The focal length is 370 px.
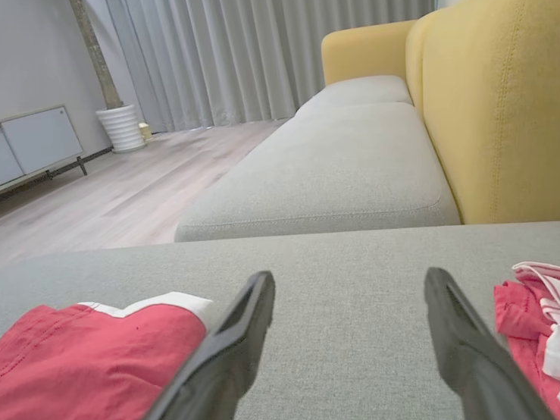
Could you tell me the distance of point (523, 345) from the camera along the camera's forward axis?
24.2 cm

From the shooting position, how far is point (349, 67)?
281.5 centimetres

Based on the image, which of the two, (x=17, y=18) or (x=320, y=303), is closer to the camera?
(x=320, y=303)

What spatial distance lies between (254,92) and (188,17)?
0.872m

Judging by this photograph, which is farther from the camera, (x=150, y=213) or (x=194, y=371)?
(x=150, y=213)

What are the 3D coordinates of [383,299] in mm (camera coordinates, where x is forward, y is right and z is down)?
(334, 95, 84)

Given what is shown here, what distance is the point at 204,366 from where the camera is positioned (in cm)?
7.6

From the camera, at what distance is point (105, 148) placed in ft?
12.156

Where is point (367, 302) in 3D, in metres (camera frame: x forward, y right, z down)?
(0.335, 0.080, 0.086)

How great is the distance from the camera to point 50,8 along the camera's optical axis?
10.918 ft

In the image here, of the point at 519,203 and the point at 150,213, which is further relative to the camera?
the point at 150,213

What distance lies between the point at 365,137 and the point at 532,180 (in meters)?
0.539

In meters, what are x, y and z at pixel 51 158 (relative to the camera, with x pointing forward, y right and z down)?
(2.752, -1.477, -0.328)

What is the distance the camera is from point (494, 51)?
0.502 metres

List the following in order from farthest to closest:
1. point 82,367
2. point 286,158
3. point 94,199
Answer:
point 94,199 → point 286,158 → point 82,367

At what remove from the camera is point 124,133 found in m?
3.639

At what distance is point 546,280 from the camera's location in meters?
0.256

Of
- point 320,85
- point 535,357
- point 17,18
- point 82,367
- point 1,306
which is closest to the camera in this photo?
point 535,357

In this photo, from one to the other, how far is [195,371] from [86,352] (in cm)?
25.9

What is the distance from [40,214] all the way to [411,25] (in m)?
2.592

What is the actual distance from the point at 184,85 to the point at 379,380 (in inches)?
167.43

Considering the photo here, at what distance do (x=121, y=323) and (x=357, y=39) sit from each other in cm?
280.6

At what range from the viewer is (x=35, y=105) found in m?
3.097
